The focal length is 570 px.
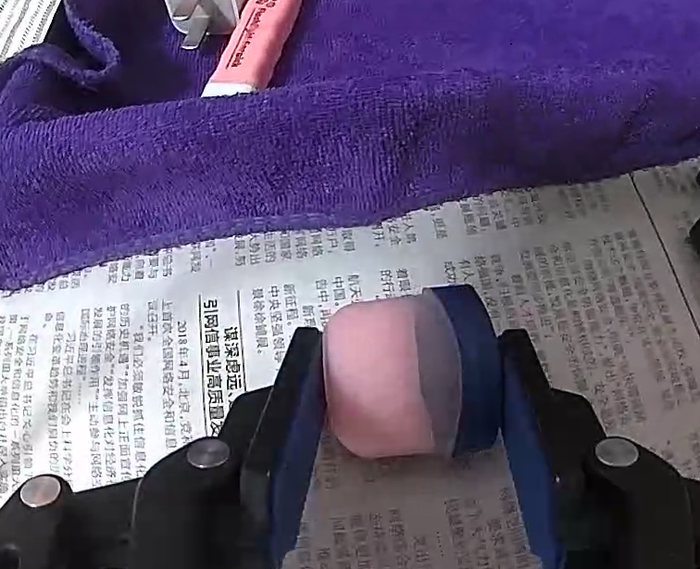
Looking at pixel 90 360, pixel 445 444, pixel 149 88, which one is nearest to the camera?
pixel 445 444

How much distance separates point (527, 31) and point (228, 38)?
0.102 m

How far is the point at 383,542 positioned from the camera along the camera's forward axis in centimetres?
11.2

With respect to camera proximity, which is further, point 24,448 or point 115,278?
point 115,278

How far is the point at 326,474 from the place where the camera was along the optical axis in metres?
0.120

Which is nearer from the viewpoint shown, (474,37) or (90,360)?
(90,360)

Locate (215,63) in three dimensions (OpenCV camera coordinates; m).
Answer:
(-0.046, -0.071, 0.173)

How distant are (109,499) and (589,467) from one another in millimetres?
73

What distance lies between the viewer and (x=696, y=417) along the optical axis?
116mm

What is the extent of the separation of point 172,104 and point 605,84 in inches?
3.98

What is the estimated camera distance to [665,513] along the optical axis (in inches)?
2.53

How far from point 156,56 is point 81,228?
71 millimetres

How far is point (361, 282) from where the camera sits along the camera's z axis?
140 millimetres

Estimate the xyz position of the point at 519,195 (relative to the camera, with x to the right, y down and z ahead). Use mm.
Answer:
(46, -24, 148)

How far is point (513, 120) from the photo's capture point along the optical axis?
12.5 cm

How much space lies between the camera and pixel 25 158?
0.393 ft

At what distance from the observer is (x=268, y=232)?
14.7 cm

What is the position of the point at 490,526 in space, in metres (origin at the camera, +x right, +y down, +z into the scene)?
(0.028, 0.053, 0.111)

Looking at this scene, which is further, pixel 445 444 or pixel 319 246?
pixel 319 246

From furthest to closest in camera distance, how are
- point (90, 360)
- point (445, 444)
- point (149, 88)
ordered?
point (149, 88)
point (90, 360)
point (445, 444)

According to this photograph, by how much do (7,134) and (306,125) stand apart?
0.076m

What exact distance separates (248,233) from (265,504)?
8.4 centimetres

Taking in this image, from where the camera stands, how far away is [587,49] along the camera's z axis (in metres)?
0.166
